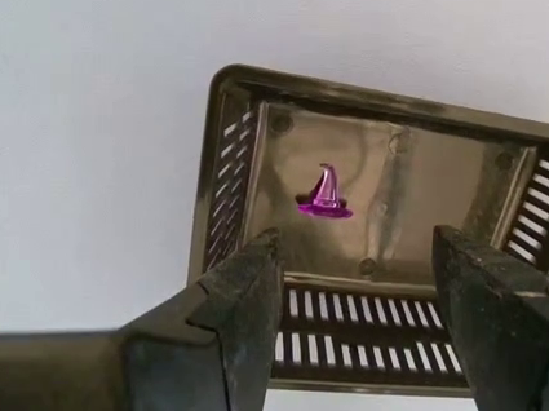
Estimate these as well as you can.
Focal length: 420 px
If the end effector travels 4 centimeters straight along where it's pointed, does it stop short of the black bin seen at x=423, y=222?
Yes
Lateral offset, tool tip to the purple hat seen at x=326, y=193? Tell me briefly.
Should be 0.7 centimeters to the left.
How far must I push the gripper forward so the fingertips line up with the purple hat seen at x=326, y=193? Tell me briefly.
Approx. 7.2 centimeters.
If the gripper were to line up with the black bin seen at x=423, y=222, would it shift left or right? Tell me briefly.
Looks like right.
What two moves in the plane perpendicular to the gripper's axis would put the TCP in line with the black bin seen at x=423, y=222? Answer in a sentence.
Shift 3.7 centimeters to the right and 2.8 centimeters down.
